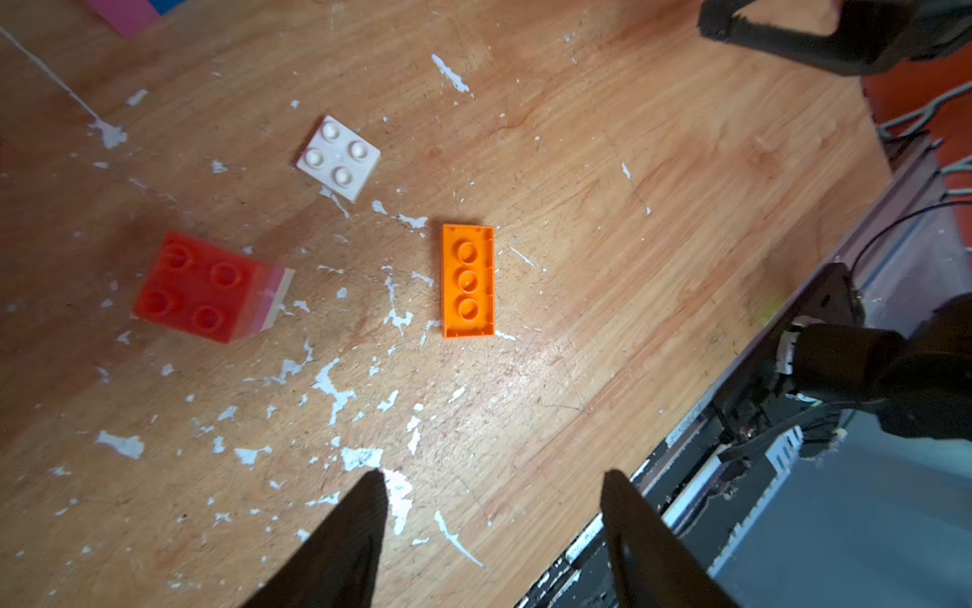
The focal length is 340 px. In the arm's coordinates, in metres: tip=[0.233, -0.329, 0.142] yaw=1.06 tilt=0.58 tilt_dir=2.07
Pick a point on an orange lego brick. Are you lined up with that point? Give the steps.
Orange lego brick: at (467, 241)
Where the gripper would land: (426, 385)
Gap right in the image: about 0.022 m
Gap up in the image: about 0.081 m
Image right, in the arm's axes = (cos(yaw), sin(yaw)) = (cos(1.06), sin(1.06)) = (0.489, 0.872)
Image up, in the arm's axes = (-sin(yaw), cos(yaw)) = (-0.872, 0.489)
Move = gap right * image right + gap up * image up = 0.022 * (0.489, 0.872) + 0.081 * (-0.872, 0.489) = (-0.060, 0.059) m
Target = tip + move = (0.233, -0.329) + (-0.060, 0.059) = (0.173, -0.270) m
Length of the move = sqrt((-0.060)^2 + 0.059^2) = 0.084 m
Lined up (within 0.02 m)? 0.084 >= 0.02, so no
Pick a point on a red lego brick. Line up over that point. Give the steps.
Red lego brick: at (214, 294)
Where the gripper would land: (426, 385)
Gap right in the image: about -0.088 m
Gap up in the image: about 0.051 m
Image right, in the arm's axes = (cos(yaw), sin(yaw)) = (cos(1.06), sin(1.06)) = (0.489, 0.872)
Image up, in the arm's axes = (-sin(yaw), cos(yaw)) = (-0.872, 0.489)
Move = gap right * image right + gap up * image up = -0.088 * (0.489, 0.872) + 0.051 * (-0.872, 0.489) = (-0.088, -0.052) m
Target = tip + move = (0.233, -0.329) + (-0.088, -0.052) = (0.145, -0.381) m
Length of the move = sqrt((-0.088)^2 + (-0.052)^2) = 0.102 m
Lined up before moving (within 0.02 m)? 0.102 >= 0.02, so no
